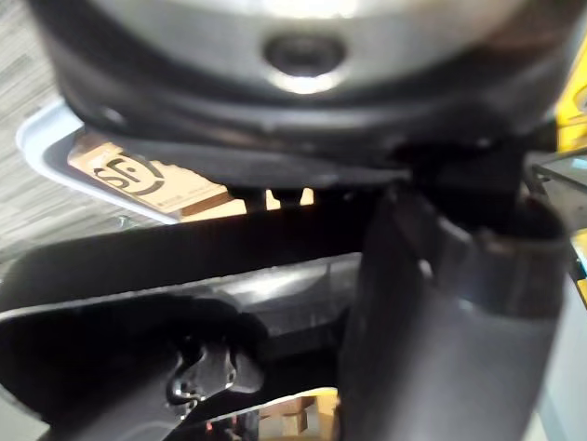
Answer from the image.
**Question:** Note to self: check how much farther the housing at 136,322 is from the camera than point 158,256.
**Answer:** With point 158,256 set to zero depth, the housing at 136,322 sits at 0.045 m.

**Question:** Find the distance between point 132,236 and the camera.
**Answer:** From the viewpoint of this photo, point 132,236 is 0.096 m away.

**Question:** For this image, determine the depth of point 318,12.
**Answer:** Point 318,12 lies at roughly 0.039 m from the camera.

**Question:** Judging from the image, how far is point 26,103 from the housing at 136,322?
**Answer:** distance from point 26,103 to the housing at 136,322 is roughly 1.259 m

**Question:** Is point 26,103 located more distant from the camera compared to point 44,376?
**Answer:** yes

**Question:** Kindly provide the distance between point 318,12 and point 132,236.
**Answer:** Measured in 3D, the distance from point 318,12 to point 132,236 is 0.087 m.

